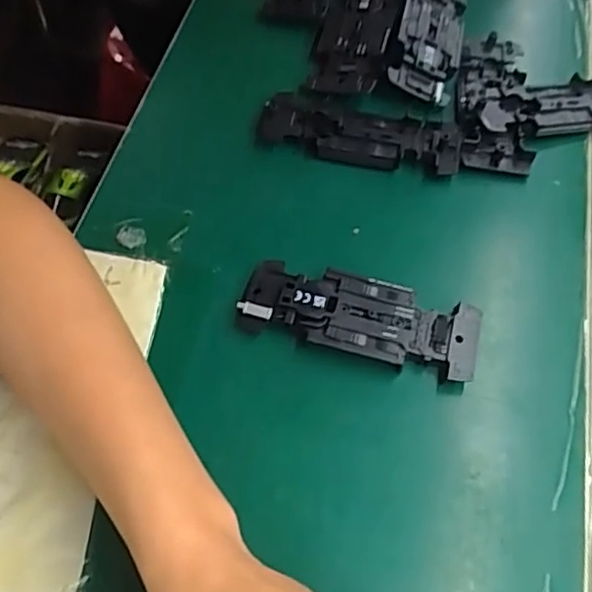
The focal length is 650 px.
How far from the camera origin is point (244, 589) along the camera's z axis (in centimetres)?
22.8

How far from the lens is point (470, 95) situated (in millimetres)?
431

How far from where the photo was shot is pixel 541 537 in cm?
29.8

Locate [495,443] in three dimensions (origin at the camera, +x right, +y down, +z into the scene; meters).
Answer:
(0.101, 0.075, 0.320)

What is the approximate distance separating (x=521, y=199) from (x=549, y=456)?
16.7 centimetres

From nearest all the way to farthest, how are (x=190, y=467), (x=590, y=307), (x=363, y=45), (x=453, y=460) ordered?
(x=190, y=467)
(x=453, y=460)
(x=590, y=307)
(x=363, y=45)

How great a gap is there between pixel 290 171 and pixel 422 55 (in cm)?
12.3

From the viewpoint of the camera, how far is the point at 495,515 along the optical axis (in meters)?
0.302

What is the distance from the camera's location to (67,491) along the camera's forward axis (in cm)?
30.2

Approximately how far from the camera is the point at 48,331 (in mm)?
280

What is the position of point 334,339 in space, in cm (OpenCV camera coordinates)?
(2.0, 2.3, 33.7)

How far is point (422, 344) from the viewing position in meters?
0.339

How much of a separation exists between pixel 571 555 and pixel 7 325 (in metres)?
0.278

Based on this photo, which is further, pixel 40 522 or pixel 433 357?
pixel 433 357

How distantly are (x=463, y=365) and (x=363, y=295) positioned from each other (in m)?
0.065

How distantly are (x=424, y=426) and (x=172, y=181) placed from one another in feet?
0.712

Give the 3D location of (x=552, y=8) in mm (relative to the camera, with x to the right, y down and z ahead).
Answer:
(200, -224, 507)

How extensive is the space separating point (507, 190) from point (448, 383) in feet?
0.478

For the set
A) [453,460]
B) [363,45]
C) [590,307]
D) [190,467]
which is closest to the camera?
[190,467]

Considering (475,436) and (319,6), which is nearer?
(475,436)

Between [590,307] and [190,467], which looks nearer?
[190,467]

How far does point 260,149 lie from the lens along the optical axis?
41.5cm

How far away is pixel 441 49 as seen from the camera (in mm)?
448
